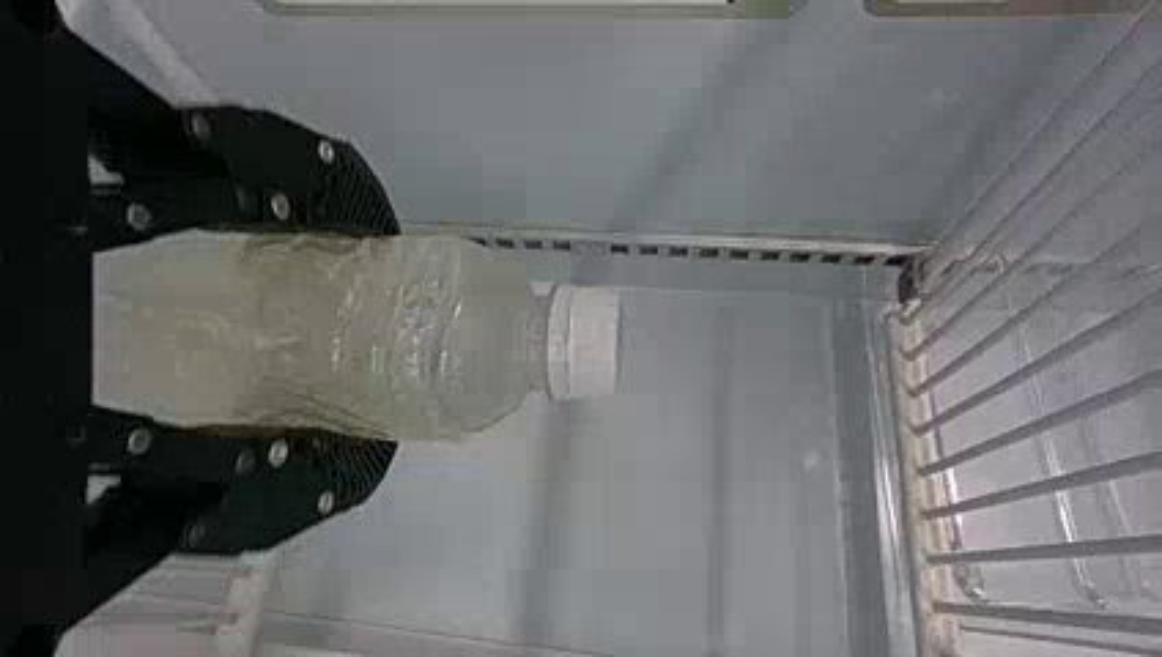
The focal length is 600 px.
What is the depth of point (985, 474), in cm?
20.5
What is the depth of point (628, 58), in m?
0.189
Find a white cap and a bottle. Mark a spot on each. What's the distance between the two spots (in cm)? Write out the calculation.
White cap: pixel (582, 307), depth ≈ 15.7 cm
Bottle: pixel (390, 338), depth ≈ 14.2 cm
Gap across the image ≈ 4.6 cm
Depth gap = 15.7 − 14.2 = 1.5 cm
Straight-line distance = √(gap across the image² + depth gap²) = √(4.6² + 1.5²) = 4.8 cm
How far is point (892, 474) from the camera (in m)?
0.266
